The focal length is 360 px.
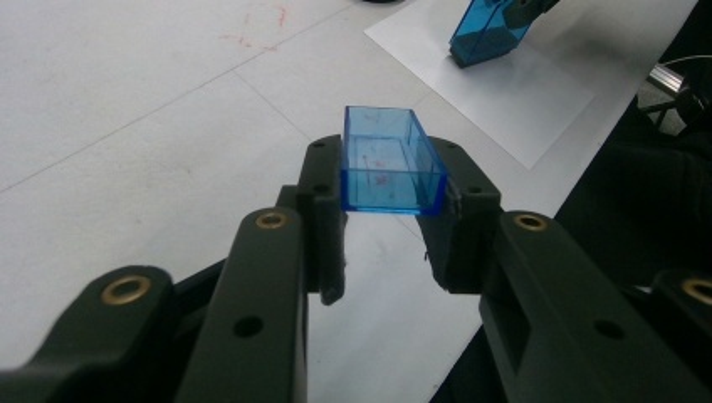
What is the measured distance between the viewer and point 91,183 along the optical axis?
0.17 m

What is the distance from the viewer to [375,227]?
188 mm

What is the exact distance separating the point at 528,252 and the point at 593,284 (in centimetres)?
1.2

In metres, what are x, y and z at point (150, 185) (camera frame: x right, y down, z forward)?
(-0.099, -0.007, 0.175)

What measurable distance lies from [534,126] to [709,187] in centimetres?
11.1

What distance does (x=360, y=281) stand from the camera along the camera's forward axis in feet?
0.57

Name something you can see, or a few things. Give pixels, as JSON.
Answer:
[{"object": "clear blue cap", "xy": [387, 162]}]

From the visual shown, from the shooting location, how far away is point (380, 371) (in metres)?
0.16

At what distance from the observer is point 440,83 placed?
0.25m

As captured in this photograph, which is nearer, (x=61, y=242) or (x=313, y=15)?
(x=61, y=242)

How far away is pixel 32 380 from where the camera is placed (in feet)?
0.14

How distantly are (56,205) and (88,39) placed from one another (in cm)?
10.8

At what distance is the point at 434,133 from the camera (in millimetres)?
225

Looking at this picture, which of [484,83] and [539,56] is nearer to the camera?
[484,83]

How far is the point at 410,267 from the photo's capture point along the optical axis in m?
0.18

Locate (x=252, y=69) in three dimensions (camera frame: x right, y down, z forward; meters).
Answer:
(-0.062, -0.080, 0.221)

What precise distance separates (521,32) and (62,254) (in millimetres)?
290

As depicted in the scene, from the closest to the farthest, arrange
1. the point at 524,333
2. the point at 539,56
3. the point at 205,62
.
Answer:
the point at 524,333 < the point at 205,62 < the point at 539,56
